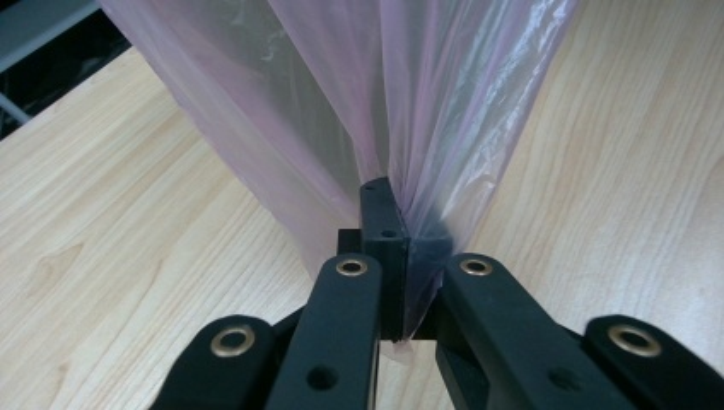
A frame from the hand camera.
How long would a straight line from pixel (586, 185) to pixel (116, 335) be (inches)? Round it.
10 inches
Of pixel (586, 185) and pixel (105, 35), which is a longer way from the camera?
Pixel (105, 35)
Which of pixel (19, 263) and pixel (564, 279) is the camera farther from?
Pixel (19, 263)
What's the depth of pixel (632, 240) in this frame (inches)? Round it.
6 inches
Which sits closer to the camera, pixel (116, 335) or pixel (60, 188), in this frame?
Pixel (116, 335)
